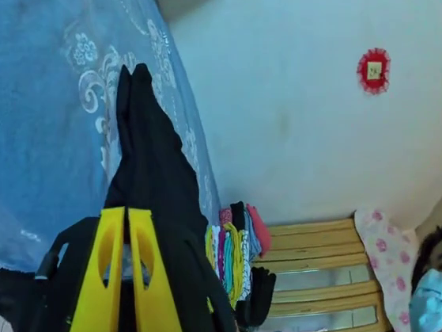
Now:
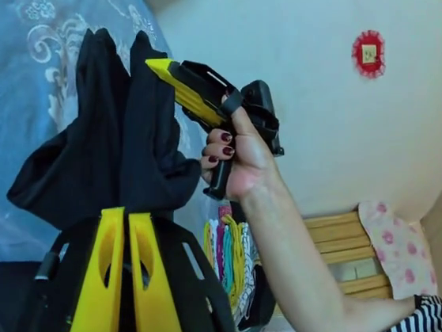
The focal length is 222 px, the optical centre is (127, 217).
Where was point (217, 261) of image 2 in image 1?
[218, 266]
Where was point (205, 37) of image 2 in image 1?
[215, 49]
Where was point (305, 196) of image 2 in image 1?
[303, 201]
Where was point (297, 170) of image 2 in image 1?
[296, 178]
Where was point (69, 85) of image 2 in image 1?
[112, 128]
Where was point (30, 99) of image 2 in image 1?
[87, 155]
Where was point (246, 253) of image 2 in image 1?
[245, 259]
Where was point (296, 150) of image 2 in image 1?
[296, 159]
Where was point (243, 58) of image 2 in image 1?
[252, 71]
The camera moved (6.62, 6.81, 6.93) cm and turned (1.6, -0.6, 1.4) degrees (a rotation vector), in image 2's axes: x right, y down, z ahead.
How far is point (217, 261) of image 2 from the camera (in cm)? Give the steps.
Same point in image 1: (218, 266)
Lens distortion: too large to triangulate
Estimated depth ~ 115.9 cm
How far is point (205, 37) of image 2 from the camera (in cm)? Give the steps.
Same point in image 1: (215, 49)
Lens distortion: too large to triangulate
Estimated depth ~ 106.7 cm
